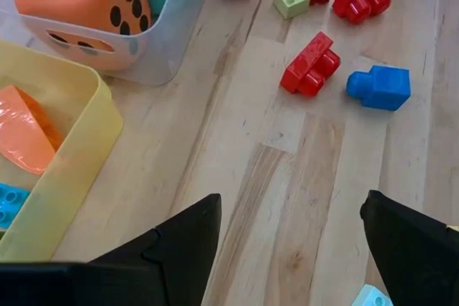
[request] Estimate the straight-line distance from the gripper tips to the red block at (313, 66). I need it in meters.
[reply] About 0.208 meters straight-line.
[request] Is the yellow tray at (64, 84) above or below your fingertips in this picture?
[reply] In the picture, the yellow tray at (64, 84) is above the fingertips.
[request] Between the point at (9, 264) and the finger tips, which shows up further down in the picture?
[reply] The point at (9, 264) is further down in the picture.
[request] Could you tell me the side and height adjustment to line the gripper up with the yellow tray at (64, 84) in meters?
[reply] Jog 0.205 meters to the left and 0.030 meters up.
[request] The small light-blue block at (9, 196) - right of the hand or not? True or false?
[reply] false
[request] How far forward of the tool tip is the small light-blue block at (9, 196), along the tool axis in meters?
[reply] The small light-blue block at (9, 196) is 0.104 meters ahead.
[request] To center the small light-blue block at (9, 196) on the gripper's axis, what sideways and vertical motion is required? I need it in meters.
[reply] To center the small light-blue block at (9, 196) on the tool axis, the gripper moves 0.224 meters to the left and 0.055 meters down.
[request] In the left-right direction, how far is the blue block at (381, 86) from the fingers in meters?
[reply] 0.104 meters to the right, more or less.
